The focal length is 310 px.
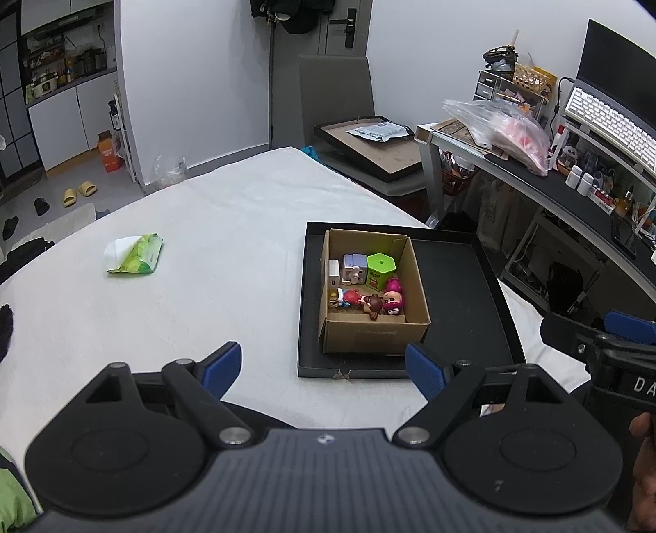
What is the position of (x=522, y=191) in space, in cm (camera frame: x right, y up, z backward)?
(41.8, 17.4, -52.8)

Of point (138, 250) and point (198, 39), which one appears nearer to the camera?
point (138, 250)

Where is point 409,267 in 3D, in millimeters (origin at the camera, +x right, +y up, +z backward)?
(146, 11, -513)

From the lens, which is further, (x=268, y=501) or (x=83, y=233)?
(x=83, y=233)

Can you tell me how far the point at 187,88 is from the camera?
1.326 meters

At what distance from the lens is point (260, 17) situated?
1.271m

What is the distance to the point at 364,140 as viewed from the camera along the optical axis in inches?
41.00

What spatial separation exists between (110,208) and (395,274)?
5.501 feet

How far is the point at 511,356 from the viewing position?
0.478m

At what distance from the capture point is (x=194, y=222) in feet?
2.217

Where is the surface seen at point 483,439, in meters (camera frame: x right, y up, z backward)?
(0.035, -0.036, -0.053)

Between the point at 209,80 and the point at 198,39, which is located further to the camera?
the point at 209,80

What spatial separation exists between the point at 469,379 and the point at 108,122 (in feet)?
9.633

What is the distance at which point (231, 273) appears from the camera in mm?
568

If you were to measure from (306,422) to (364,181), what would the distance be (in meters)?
0.724

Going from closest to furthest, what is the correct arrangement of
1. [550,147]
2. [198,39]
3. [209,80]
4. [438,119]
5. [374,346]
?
1. [374,346]
2. [550,147]
3. [438,119]
4. [198,39]
5. [209,80]

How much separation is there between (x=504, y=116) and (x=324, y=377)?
656 mm

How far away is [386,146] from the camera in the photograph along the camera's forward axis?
105.6cm

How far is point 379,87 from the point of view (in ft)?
3.708

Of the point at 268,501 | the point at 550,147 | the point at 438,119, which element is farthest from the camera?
the point at 438,119

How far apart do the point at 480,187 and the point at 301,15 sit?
116.0 centimetres

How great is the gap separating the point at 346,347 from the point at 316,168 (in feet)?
2.018

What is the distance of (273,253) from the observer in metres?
0.616
